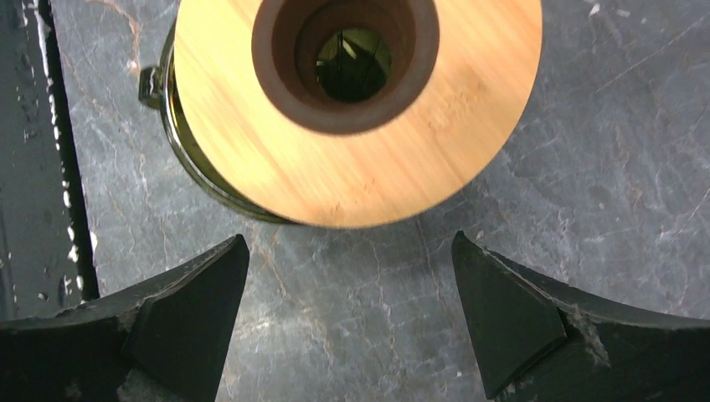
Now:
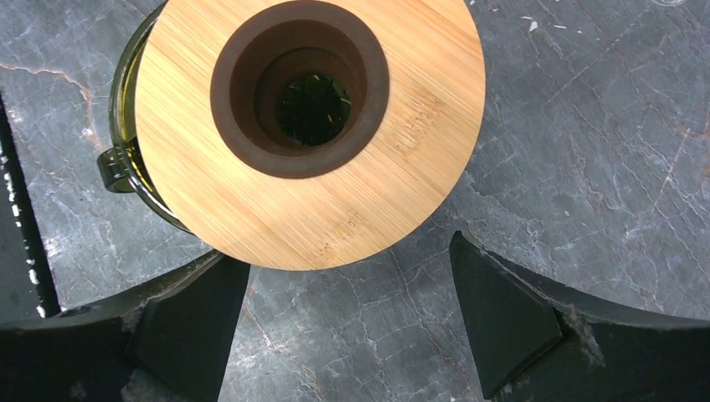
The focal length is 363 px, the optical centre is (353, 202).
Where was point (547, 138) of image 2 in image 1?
[592, 127]
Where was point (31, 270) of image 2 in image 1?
[65, 193]
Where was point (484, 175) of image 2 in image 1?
[521, 156]
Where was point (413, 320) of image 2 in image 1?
[430, 291]
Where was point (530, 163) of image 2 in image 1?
[570, 151]
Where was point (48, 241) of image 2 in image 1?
[84, 167]
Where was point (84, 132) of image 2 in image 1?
[129, 64]
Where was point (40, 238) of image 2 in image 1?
[77, 162]
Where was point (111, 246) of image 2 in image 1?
[143, 179]
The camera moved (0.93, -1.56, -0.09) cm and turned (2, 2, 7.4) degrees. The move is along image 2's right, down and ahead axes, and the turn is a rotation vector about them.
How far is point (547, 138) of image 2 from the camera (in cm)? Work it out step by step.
In image 1: (592, 127)
Lens distortion: small
Corrected for the turn = (592, 127) rotated by (-2, -2, -7.4) degrees = (562, 113)
Shift in y = 113 − 138 = -25 px
Pixels from centre = 113 − 202 = -89 px
Depth = (focal length × move down − pixels from centre × move ahead) ÷ shift = (363 × (-1.56) − (-89) × (-0.09)) ÷ (-25) = (-566.28 − 8.01) ÷ (-25) = -574.29 ÷ (-25) = 23.0 cm
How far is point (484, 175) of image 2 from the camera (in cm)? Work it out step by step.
In image 1: (521, 156)
Lens distortion: small
Corrected for the turn = (521, 156) rotated by (-2, -2, -7.4) degrees = (499, 149)
Shift in y = 149 − 175 = -26 px
Pixels from centre = 149 − 202 = -53 px
Depth = (focal length × move down − pixels from centre × move ahead) ÷ shift = (363 × (-1.56) − (-53) × (-0.09)) ÷ (-26) = (-566.28 − 4.77) ÷ (-26) = -571.05 ÷ (-26) = 22.0 cm
